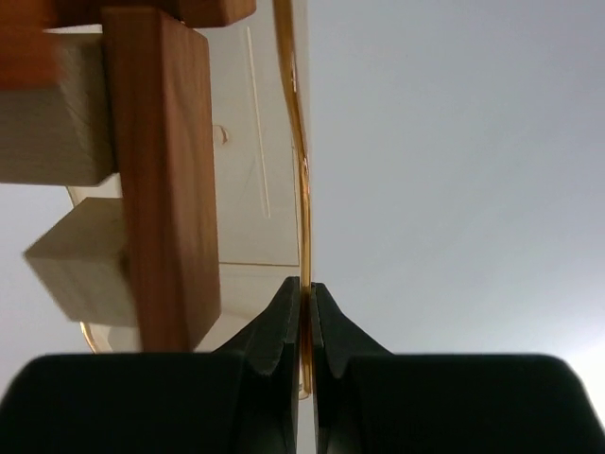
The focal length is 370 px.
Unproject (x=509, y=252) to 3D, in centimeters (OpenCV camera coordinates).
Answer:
(38.6, 4.0, 71.4)

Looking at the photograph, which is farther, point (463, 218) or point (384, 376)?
point (463, 218)

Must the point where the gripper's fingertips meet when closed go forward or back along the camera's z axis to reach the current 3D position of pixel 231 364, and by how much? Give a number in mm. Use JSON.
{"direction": "back", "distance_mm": 116}

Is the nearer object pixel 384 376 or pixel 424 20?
pixel 384 376

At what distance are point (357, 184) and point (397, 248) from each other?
16.2 centimetres

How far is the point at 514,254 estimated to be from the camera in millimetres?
716

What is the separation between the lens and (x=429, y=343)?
89.7 centimetres

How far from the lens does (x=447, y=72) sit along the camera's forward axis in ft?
1.880

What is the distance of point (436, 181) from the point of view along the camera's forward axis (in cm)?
66.5

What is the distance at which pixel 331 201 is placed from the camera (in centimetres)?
72.7

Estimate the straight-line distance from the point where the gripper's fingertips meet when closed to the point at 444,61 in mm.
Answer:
544

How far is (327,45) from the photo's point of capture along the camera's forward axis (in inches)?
22.17

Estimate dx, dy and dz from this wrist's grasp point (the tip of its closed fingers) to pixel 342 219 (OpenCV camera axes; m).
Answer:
(0.069, -0.045, 0.597)

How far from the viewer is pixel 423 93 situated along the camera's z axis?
1.950 ft

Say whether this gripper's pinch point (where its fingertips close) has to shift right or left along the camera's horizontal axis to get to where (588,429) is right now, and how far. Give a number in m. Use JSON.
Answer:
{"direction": "right", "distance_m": 0.026}

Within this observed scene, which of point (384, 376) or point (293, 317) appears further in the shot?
point (293, 317)

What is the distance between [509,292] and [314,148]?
0.504m

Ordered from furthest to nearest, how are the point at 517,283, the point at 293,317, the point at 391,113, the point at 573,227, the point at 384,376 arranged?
the point at 517,283 > the point at 573,227 > the point at 391,113 > the point at 293,317 > the point at 384,376

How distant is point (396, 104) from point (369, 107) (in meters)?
0.045

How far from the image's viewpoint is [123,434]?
0.096 feet

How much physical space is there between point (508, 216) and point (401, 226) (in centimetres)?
19.1

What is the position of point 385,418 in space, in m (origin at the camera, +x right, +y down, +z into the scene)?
(0.006, 0.015, 0.030)

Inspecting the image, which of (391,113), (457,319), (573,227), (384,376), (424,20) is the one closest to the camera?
(384,376)

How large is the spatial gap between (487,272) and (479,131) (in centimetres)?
29.8

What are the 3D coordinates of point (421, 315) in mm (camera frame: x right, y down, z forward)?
(256, 192, 850)

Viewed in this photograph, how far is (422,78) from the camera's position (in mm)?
582

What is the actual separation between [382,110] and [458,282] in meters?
0.395
